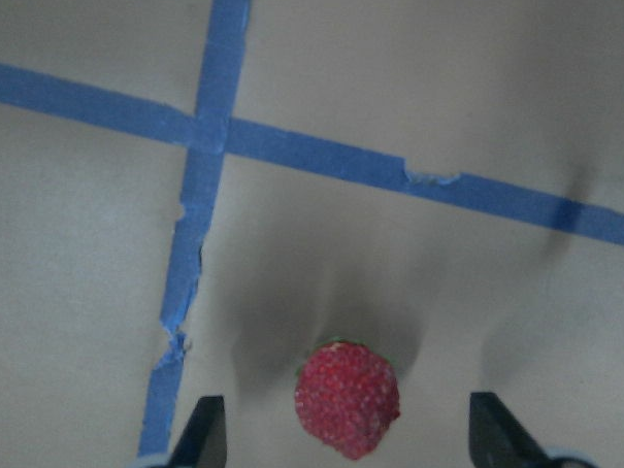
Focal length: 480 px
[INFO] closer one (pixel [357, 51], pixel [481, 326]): Pixel [357, 51]
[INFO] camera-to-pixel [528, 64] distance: 0.126 m
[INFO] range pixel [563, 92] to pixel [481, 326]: 0.073 m
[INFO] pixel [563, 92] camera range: 0.129 m
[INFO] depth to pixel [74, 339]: 0.147 m
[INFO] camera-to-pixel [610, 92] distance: 0.130 m
